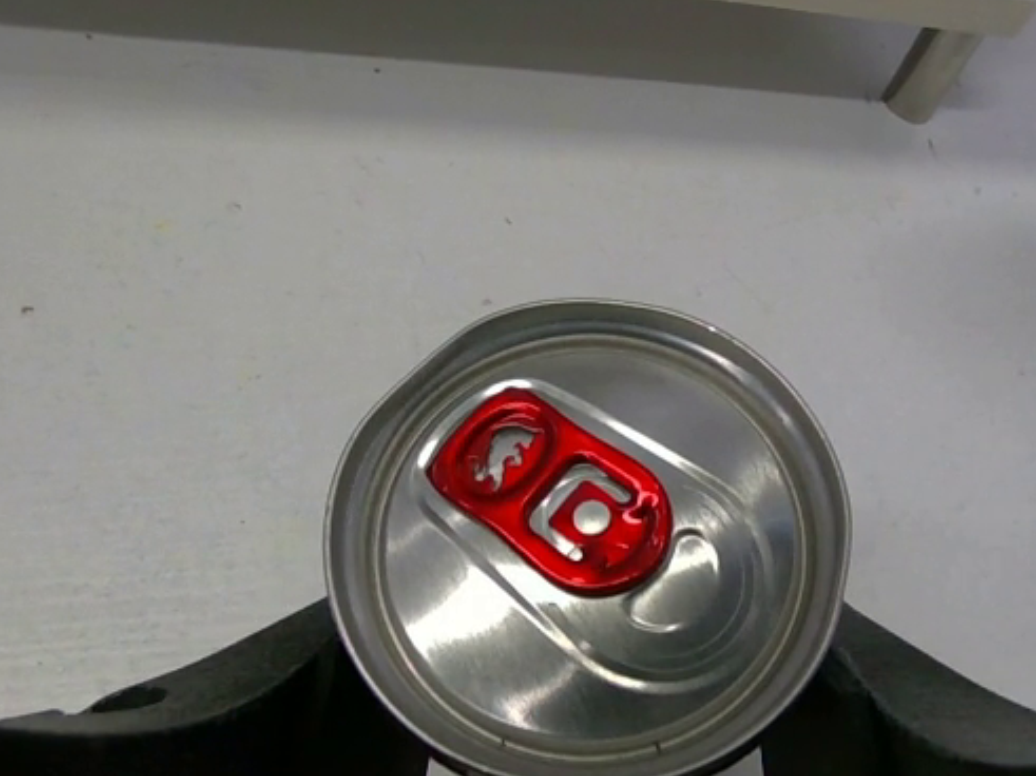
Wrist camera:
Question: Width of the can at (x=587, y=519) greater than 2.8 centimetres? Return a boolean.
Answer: True

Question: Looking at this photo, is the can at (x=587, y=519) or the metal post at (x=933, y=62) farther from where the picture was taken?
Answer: The metal post

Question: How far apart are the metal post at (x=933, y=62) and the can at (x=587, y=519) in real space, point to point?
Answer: 13.4 inches

